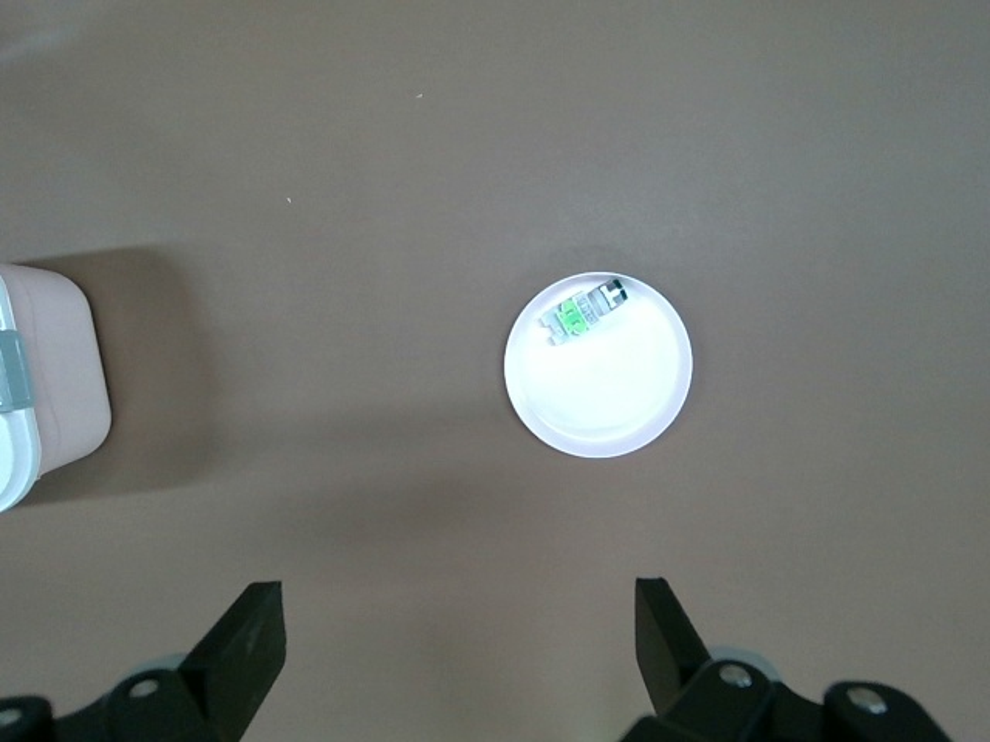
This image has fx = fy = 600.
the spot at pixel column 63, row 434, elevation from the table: 9.1 cm
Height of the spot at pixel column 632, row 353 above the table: 0.0 cm
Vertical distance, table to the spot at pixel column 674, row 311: 1.6 cm
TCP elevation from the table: 45.3 cm
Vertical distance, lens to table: 60.9 cm
